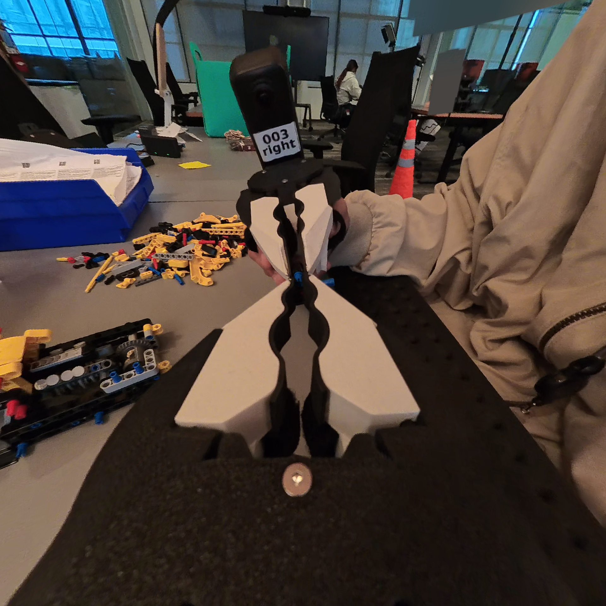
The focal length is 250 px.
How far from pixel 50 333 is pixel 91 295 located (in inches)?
5.76

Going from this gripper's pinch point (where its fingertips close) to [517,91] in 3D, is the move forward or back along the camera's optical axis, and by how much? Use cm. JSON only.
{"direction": "forward", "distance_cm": 274.6}

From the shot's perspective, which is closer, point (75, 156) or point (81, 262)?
point (81, 262)

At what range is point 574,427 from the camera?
208 mm

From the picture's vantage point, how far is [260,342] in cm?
8.8

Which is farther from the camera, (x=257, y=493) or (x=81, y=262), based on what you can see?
(x=81, y=262)

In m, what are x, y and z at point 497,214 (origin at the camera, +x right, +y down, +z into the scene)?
(0.206, -0.094, 0.269)

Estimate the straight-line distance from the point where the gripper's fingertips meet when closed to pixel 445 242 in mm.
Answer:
283

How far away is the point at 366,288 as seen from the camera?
0.32 m

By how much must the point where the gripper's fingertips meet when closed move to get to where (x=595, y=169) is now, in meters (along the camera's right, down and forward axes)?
(0.248, -0.099, 0.063)

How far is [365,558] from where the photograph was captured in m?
0.04

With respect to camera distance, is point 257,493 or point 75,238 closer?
point 257,493

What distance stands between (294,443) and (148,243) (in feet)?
1.30

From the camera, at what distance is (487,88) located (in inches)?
131.11

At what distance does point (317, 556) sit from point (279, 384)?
38mm

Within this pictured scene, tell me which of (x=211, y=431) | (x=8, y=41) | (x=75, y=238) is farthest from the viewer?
(x=8, y=41)

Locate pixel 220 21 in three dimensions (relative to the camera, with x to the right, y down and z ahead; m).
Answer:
(-1.571, -5.335, 4.821)

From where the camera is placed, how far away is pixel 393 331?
0.26 meters

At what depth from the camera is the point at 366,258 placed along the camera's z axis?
0.34m

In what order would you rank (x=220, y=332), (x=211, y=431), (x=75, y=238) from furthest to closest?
1. (x=75, y=238)
2. (x=220, y=332)
3. (x=211, y=431)

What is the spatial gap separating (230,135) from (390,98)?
0.66m

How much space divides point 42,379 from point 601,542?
379 millimetres

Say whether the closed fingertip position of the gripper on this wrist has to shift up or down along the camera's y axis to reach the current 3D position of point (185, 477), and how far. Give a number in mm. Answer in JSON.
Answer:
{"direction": "down", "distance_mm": 49}

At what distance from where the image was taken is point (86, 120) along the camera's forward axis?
1.18 m

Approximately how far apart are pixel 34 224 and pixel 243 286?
1.088 feet

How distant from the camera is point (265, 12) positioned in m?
4.33

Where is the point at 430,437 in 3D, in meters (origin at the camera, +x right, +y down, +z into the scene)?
(0.030, 0.032, 0.061)
